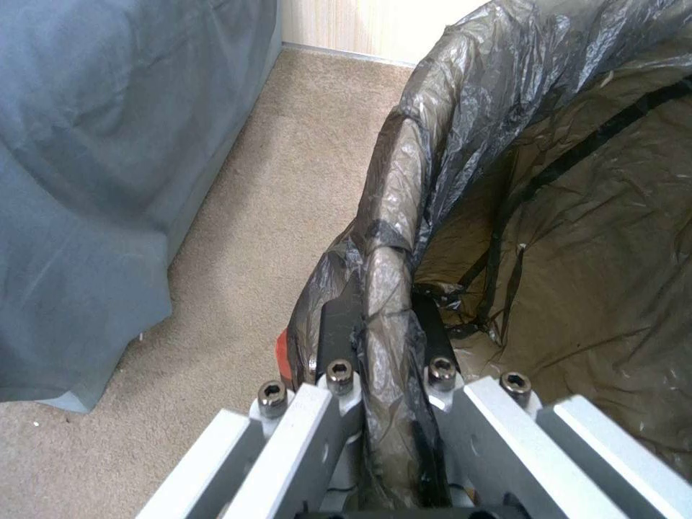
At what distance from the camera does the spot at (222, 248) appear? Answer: Maybe 594 mm.
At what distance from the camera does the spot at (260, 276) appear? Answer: Maybe 568 mm.
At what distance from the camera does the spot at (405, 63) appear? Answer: Maybe 915 mm.
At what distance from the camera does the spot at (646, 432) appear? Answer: Maybe 226 mm.
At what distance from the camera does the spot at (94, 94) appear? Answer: Maybe 324 mm.
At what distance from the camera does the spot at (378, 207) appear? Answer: Maybe 124 mm.
